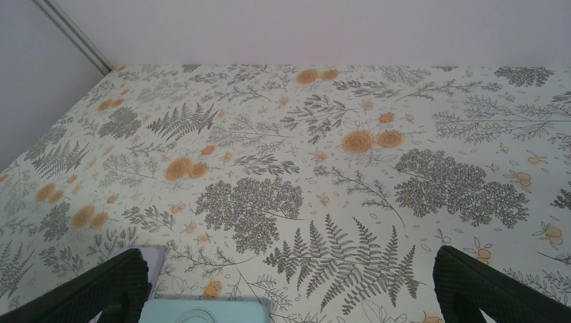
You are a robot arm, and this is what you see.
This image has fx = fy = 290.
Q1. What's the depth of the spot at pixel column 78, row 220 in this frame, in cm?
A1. 45.7 centimetres.

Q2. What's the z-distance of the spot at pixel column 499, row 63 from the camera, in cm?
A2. 38.2 centimetres.

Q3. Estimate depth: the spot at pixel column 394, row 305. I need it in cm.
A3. 25.8 centimetres.

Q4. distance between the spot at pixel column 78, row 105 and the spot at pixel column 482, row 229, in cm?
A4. 86.2 centimetres.

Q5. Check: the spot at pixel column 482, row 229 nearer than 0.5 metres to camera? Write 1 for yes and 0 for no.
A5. 1

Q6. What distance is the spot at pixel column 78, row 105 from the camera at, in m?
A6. 0.718 metres.

